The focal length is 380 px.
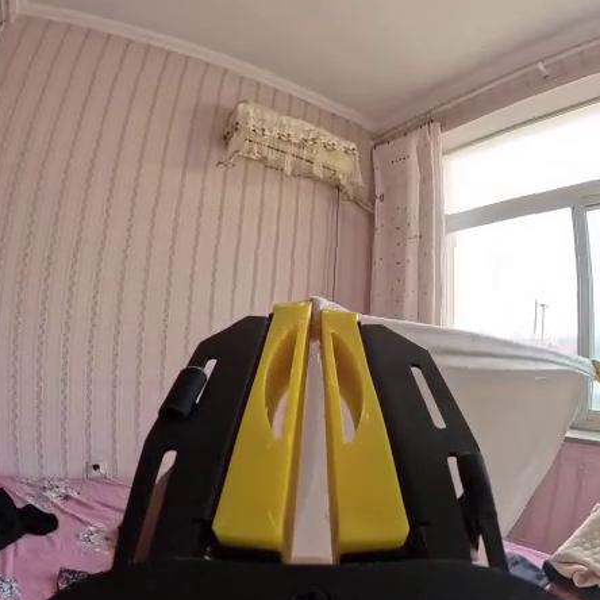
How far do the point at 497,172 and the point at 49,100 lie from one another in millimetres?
2799

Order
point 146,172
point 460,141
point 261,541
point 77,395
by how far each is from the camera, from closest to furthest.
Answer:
1. point 261,541
2. point 77,395
3. point 146,172
4. point 460,141

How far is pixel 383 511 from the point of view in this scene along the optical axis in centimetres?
6.3

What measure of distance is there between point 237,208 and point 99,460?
160.3 cm

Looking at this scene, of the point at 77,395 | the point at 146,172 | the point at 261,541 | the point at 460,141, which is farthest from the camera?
the point at 460,141

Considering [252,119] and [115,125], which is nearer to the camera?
[115,125]

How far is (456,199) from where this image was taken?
250.7 cm

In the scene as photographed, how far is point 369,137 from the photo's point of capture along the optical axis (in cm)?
293.2

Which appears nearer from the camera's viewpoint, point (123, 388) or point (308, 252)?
point (123, 388)

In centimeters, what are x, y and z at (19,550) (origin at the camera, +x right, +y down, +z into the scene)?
(-91.4, 79.4, 85.9)

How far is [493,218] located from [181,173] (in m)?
1.95

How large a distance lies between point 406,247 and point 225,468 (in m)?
2.56

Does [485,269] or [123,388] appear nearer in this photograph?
[123,388]

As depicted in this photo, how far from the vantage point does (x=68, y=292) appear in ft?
5.59

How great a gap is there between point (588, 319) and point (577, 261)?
12.84 inches

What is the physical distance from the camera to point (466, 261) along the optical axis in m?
2.39

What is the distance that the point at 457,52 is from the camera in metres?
2.00

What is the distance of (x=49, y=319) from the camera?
5.388 feet

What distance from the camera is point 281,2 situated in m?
1.80

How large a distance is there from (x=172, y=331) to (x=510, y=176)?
2259 mm

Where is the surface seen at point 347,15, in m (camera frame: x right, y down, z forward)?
(0.261, -1.677, 1.860)

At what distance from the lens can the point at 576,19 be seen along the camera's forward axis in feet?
4.72

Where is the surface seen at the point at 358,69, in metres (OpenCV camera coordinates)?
(0.393, -1.604, 2.340)
